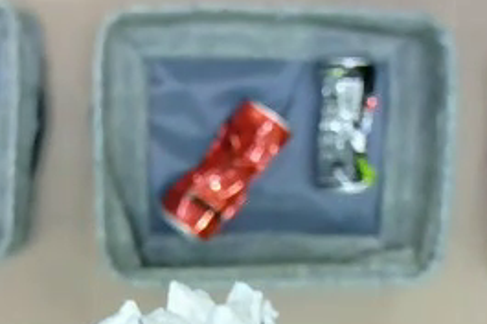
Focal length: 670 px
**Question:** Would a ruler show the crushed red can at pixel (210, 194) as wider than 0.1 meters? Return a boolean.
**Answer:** false

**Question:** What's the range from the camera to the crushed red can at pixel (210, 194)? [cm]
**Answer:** Maybe 56.1 centimeters.

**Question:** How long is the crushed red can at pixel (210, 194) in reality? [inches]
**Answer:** It's about 5.0 inches long.

